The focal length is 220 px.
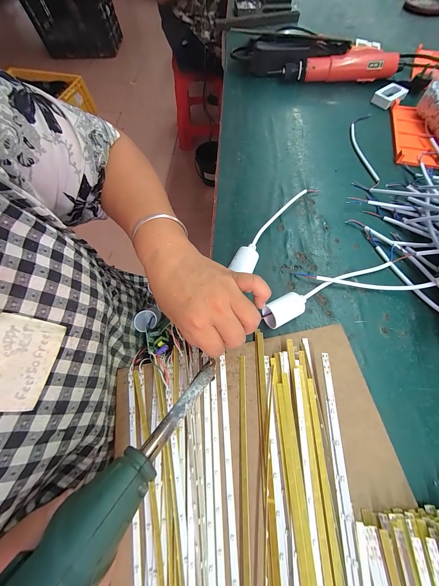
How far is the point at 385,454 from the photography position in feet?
0.691

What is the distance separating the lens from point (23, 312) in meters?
0.165

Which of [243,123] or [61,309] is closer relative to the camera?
[61,309]

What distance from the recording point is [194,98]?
4.664ft

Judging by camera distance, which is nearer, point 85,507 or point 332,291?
point 85,507

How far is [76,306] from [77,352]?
0.038 m

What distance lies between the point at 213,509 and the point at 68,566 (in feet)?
0.411

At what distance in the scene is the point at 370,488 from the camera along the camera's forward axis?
0.203 meters

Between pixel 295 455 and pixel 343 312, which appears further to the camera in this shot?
pixel 343 312

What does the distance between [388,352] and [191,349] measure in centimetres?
22.2

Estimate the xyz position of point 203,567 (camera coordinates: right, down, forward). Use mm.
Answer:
(-11, 214, 190)

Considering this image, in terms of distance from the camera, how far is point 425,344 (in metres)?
0.243

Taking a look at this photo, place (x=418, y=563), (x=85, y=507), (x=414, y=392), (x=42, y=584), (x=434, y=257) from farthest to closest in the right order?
1. (x=434, y=257)
2. (x=414, y=392)
3. (x=418, y=563)
4. (x=85, y=507)
5. (x=42, y=584)

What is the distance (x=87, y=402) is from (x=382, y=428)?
27.5cm

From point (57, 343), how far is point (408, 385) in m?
0.334

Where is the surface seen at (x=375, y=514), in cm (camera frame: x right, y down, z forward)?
(13.5, 18.7, 19.6)

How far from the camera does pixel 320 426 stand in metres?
0.215

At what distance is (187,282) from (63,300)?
0.321 ft

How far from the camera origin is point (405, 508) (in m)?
0.195

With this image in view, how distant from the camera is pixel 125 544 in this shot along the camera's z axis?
0.204 metres

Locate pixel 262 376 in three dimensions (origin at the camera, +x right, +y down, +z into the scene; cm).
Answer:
(4.7, 8.5, 23.4)

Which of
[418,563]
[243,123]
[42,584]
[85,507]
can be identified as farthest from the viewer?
[243,123]

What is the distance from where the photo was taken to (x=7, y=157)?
161mm
